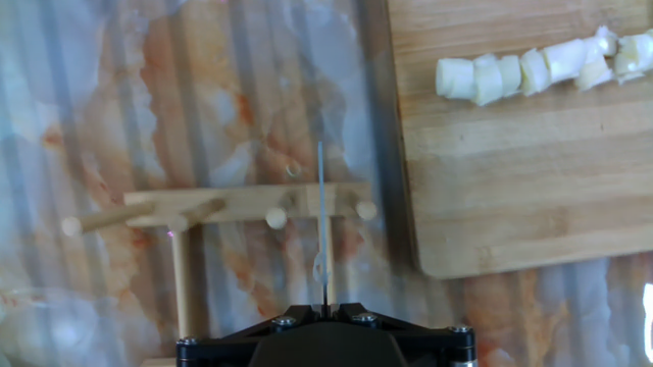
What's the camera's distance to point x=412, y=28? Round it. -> 0.29 m.
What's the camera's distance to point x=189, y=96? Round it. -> 0.31 m.
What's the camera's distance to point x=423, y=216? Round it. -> 0.30 m.
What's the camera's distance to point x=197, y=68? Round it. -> 0.31 m.
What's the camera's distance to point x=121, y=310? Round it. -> 0.32 m.
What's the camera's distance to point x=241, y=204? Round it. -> 0.30 m.
